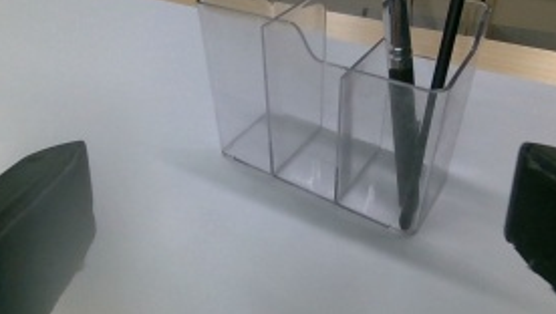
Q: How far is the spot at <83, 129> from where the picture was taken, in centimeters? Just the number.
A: 30.2
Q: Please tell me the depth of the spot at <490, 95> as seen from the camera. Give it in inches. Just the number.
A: 12.3
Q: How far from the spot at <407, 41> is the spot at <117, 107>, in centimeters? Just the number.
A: 21.7
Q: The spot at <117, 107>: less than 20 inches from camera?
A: Yes
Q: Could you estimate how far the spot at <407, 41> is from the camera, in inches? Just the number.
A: 8.1
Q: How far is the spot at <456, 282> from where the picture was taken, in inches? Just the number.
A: 7.9
